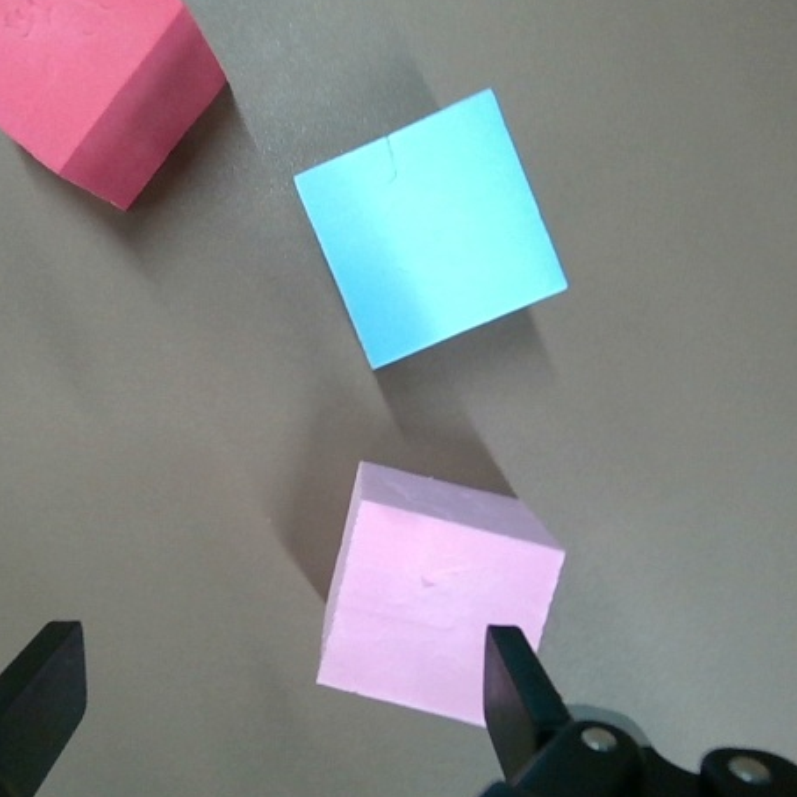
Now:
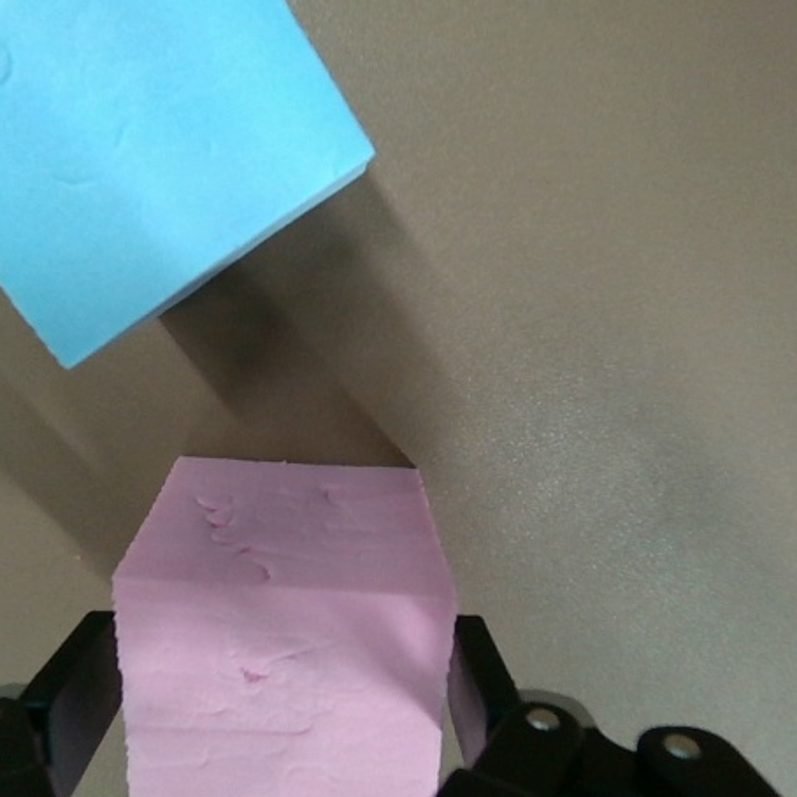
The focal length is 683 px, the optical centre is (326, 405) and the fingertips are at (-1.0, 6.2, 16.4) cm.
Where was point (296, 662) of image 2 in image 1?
[456, 577]
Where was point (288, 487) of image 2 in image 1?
[440, 489]
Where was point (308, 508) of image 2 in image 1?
[456, 500]
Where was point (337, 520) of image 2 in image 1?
[478, 509]
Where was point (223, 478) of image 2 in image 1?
[396, 476]
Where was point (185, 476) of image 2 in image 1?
[370, 470]
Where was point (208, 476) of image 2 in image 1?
[385, 473]
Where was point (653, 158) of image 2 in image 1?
[704, 327]
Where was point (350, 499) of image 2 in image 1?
[481, 502]
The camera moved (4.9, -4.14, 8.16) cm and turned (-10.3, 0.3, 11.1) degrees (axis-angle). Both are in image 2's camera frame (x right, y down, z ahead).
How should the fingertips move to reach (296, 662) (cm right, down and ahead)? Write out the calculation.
In image 1: (456, 577)
Lens distortion: small
With the camera's turn undone = (456, 577) rotated by (10.3, -0.3, -11.1) degrees = (467, 425)
Shift in y = 425 - 662 = -237 px
Pixels from centre = 425 - 405 = 20 px
Depth = (focal length * move down - pixels from centre * move ahead) / shift = (683 * (-4.14) - 20 * 8.16) / (-237) = (-2827.62 - 163.2) / (-237) = -2990.82 / (-237) = 12.6 cm
Right of the camera = (x - centre x) * depth / focal length = (296 - 326) * 12.6 / 683 = -0.6 cm
Down from the camera = (y - centre y) * depth / focal length = (662 - 405) * 12.6 / 683 = 4.7 cm
Offset = (right, down, depth) - fingertips = (-0.6, 4.7, 12.6) - (-1.0, 6.2, 16.4) = (0.4, -1.5, -3.8) cm
Between the fingers? maybe
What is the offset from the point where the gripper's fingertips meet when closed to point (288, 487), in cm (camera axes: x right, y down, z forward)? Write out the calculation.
In image 1: (440, 489)
Lens distortion: small
With the camera's turn undone = (440, 489) rotated by (10.3, -0.3, -11.1) degrees = (438, 343)
Shift in x = 438 - 288 = 150 px
Pixels from centre = 438 - 326 = 112 px
Depth = (focal length * move right - pixels from centre * move ahead) / shift = (683 * 4.9 - 112 * 8.16) / 150 = (3346.7 - 913.92) / 150 = 2432.78 / 150 = 16.2 cm
Right of the camera = (x - centre x) * depth / focal length = (288 - 326) * 16.2 / 683 = -0.9 cm
Down from the camera = (y - centre y) * depth / focal length = (487 - 405) * 16.2 / 683 = 1.9 cm
Offset = (right, down, depth) - fingertips = (-0.9, 1.9, 16.2) - (-1.0, 6.2, 16.4) = (0.1, -4.3, -0.2) cm
Between the fingers? no
